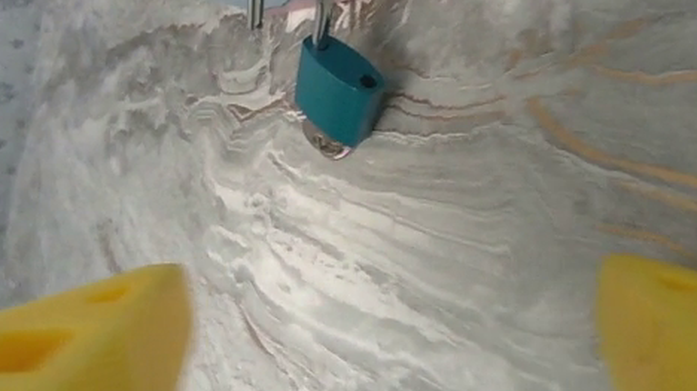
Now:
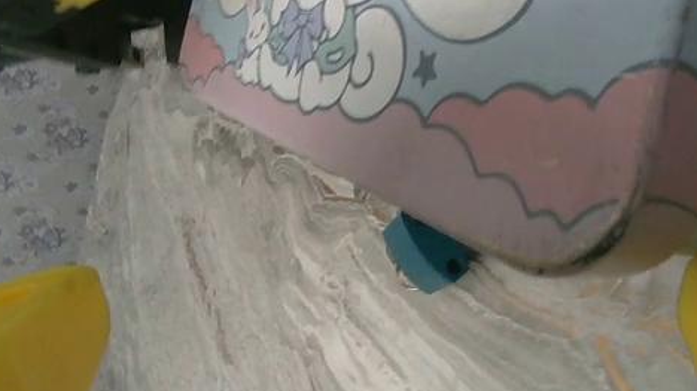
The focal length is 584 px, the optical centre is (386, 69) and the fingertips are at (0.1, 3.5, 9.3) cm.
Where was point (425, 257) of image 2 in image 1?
[336, 77]
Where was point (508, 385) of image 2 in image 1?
[447, 201]
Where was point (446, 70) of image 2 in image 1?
out of view
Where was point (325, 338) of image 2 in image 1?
[254, 262]
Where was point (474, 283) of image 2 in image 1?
[399, 117]
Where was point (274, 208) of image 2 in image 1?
[191, 160]
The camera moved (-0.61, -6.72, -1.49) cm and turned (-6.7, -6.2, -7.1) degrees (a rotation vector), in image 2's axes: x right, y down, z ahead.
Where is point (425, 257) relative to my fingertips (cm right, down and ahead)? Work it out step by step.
Same point in image 1: (336, 77)
Lens distortion: small
With the camera's turn undone = (336, 77) rotated by (6.7, 6.2, 7.1) degrees = (403, 6)
Shift in y = 6 − 257 = -251 px
Pixels from centre = 6 − 69 = -63 px
Depth = (focal length × move down − pixels from centre × move ahead) ÷ shift = (584 × (-6.72) − (-63) × (-1.49)) ÷ (-251) = (-3924.48 − 93.87) ÷ (-251) = -4018.35 ÷ (-251) = 16.0 cm
Right of the camera = (x − centre x) × depth ÷ focal length = (425 − 386) × 16.0 ÷ 584 = 1.1 cm
Down from the camera = (y − centre y) × depth ÷ focal length = (257 − 69) × 16.0 ÷ 584 = 5.2 cm
From the fingertips = (right, down, depth) − fingertips = (1.1, 5.2, 16.0) − (0.1, 3.5, 9.3) = (1.0, 1.7, 6.7) cm
Would the fingertips close on that exact spot? no
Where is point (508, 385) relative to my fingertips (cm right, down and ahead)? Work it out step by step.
Same point in image 1: (447, 201)
Lens distortion: small
With the camera's turn undone = (447, 201) rotated by (6.7, 6.2, 7.1) degrees = (497, 143)
Shift in y = 143 − 385 = -242 px
Pixels from centre = 143 − 69 = 74 px
Depth = (focal length × move down − pixels from centre × move ahead) ÷ shift = (584 × (-6.72) − 74 × (-1.49)) ÷ (-242) = (-3924.48 − (-110.26)) ÷ (-242) = -3814.22 ÷ (-242) = 15.8 cm
Right of the camera = (x − centre x) × depth ÷ focal length = (508 − 386) × 15.8 ÷ 584 = 3.3 cm
Down from the camera = (y − centre y) × depth ÷ focal length = (385 − 69) × 15.8 ÷ 584 = 8.5 cm
From the fingertips = (right, down, depth) − fingertips = (3.3, 8.5, 15.8) − (0.1, 3.5, 9.3) = (3.2, 5.0, 6.5) cm
Would the fingertips close on that exact spot? no
